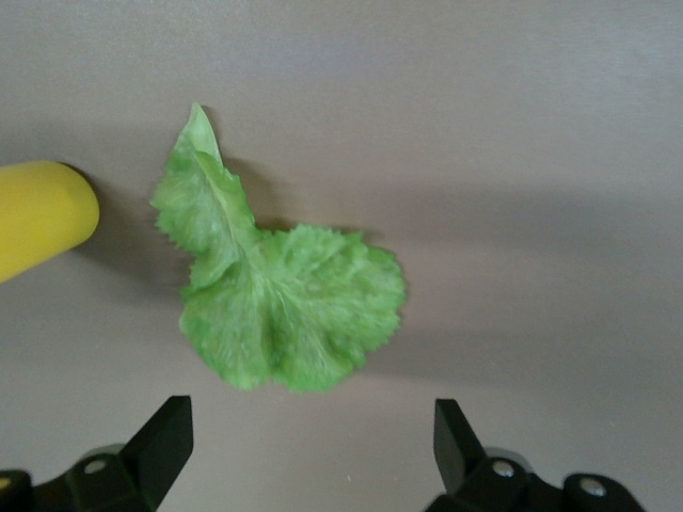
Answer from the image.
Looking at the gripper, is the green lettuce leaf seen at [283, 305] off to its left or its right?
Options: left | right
left
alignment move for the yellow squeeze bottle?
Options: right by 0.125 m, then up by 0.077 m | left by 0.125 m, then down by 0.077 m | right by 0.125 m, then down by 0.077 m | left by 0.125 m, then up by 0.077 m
left by 0.125 m, then up by 0.077 m
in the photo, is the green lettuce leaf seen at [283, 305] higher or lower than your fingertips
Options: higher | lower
higher
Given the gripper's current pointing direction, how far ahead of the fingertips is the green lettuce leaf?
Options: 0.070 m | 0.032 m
0.070 m
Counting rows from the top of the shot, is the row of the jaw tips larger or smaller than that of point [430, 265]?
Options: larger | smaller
larger
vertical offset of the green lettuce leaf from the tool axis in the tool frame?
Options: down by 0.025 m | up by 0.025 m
up by 0.025 m
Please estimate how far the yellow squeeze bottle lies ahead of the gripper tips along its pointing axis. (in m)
0.028 m
